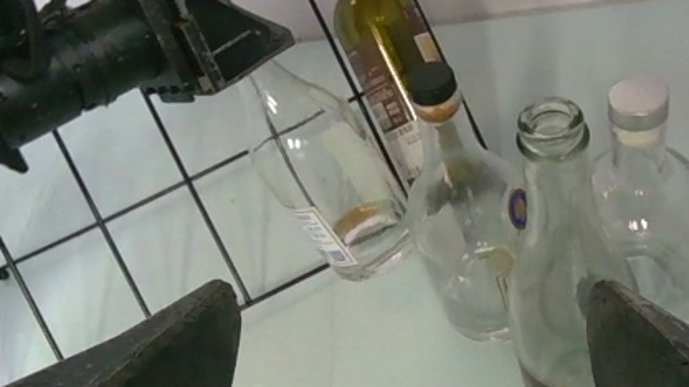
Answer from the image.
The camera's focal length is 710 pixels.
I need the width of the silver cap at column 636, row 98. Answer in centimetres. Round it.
Roughly 3 centimetres.
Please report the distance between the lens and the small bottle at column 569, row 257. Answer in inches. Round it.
Roughly 14 inches.
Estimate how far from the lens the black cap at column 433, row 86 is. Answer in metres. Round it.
Roughly 0.40 metres.
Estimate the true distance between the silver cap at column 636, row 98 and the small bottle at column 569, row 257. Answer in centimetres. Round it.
Roughly 10 centimetres.
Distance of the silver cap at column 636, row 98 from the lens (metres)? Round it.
Roughly 0.39 metres.
